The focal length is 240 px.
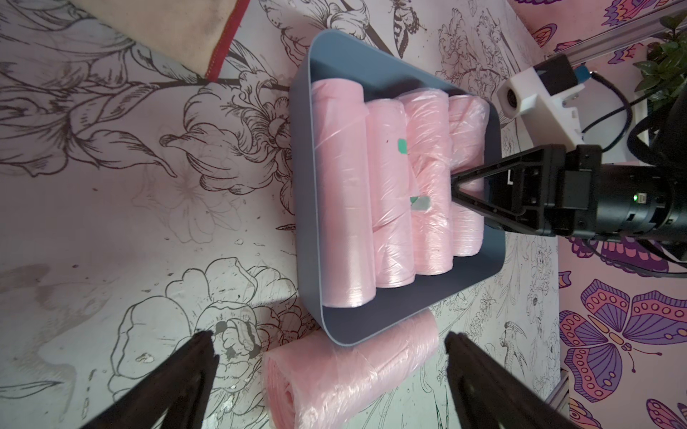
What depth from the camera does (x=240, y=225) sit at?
0.153m

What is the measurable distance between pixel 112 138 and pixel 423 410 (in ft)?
1.117

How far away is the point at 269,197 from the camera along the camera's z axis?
0.539 ft

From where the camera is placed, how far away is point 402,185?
17.4cm

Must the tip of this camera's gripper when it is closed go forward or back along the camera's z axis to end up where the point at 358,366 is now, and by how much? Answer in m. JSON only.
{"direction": "forward", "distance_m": 0.053}

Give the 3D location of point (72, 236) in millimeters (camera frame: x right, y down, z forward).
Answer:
(-119, 11, 110)

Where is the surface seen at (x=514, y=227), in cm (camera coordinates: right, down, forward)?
(14.5, 1.3, 19.3)

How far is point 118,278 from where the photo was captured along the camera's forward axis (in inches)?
4.69

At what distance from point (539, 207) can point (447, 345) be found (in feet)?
0.465

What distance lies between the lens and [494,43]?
38.4cm

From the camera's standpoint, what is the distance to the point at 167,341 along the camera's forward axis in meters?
0.130

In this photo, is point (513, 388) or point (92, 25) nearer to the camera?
point (513, 388)

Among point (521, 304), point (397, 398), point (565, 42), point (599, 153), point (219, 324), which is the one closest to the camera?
point (219, 324)

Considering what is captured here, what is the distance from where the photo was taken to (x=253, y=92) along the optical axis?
0.160 meters

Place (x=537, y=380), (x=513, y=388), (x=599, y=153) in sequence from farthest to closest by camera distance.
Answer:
(x=537, y=380)
(x=599, y=153)
(x=513, y=388)

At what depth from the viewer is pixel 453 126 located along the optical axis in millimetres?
212

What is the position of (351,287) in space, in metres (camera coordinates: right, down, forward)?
(0.011, 0.043, 0.145)

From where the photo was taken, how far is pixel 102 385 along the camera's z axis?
0.377 feet

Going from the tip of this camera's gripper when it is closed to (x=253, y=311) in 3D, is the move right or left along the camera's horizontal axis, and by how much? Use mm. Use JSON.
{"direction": "left", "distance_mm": 52}

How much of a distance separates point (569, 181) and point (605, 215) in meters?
0.033

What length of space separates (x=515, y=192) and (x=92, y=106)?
27.3 centimetres

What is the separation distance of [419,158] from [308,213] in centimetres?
9.9

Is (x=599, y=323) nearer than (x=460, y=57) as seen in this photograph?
No

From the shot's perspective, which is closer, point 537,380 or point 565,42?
point 537,380

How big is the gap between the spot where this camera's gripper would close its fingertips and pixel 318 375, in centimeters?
5.4

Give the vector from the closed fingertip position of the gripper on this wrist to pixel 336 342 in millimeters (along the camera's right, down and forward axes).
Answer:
(2, 23, 47)

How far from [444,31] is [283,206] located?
297mm
